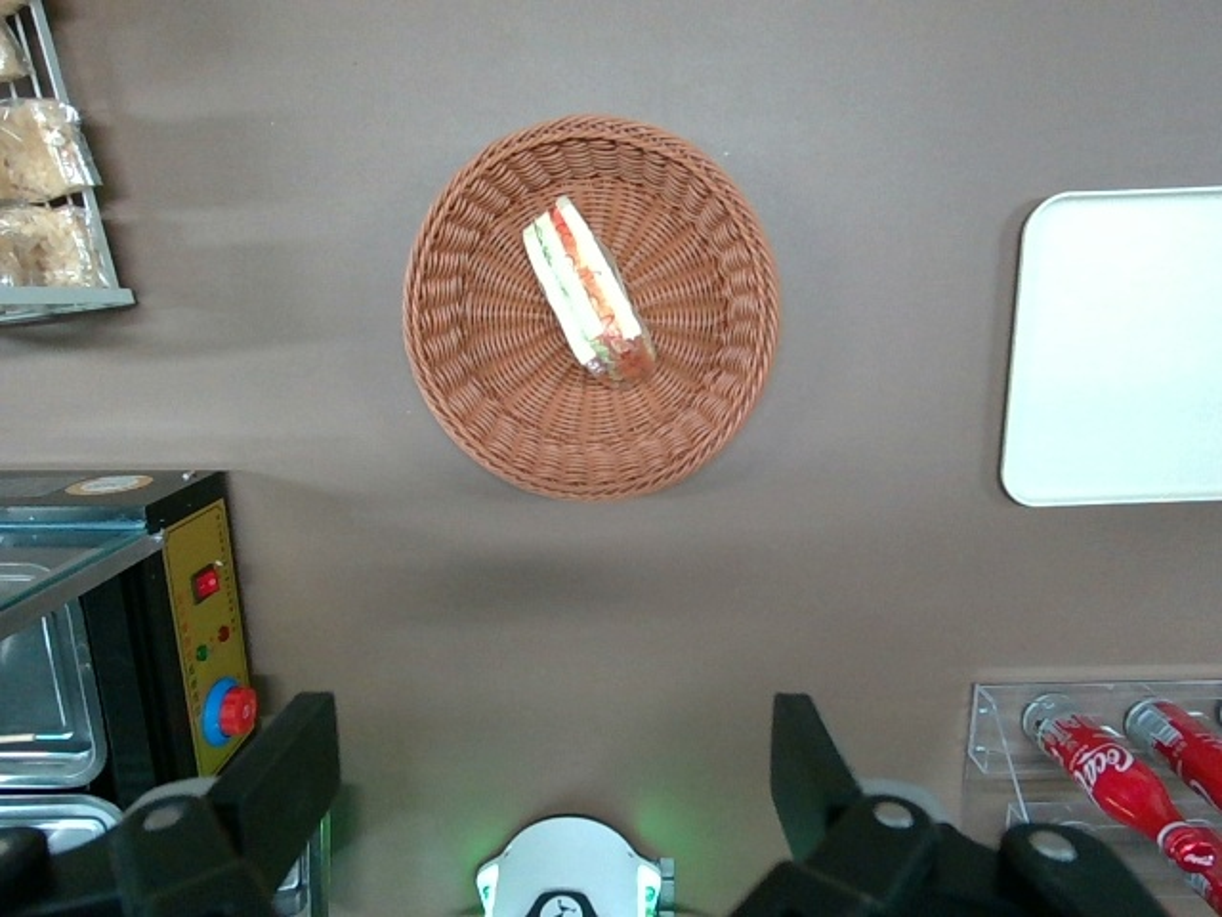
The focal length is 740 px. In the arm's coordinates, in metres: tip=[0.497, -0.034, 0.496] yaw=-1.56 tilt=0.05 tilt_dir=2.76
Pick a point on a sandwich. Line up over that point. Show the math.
Sandwich: at (589, 291)
Going straight down, the gripper lands at: (609, 410)
Gap right in the image ≈ -0.011 m
Gap up in the image ≈ 0.098 m
Image right, in the arm's axes = (cos(yaw), sin(yaw)) = (cos(-1.56), sin(-1.56)) = (0.011, -1.000)
Image up, in the arm's axes = (-sin(yaw), cos(yaw)) = (1.000, 0.011)
Move = gap right × image right + gap up × image up = -0.011 × (0.011, -1.000) + 0.098 × (1.000, 0.011) = (0.098, 0.012) m
Target = tip + move = (0.497, -0.034) + (0.098, 0.012) = (0.595, -0.022) m
Length of the move = √(0.098² + 0.012²) = 0.099 m
Lined up already (within 0.02 m)? 0.099 ≥ 0.02, so no
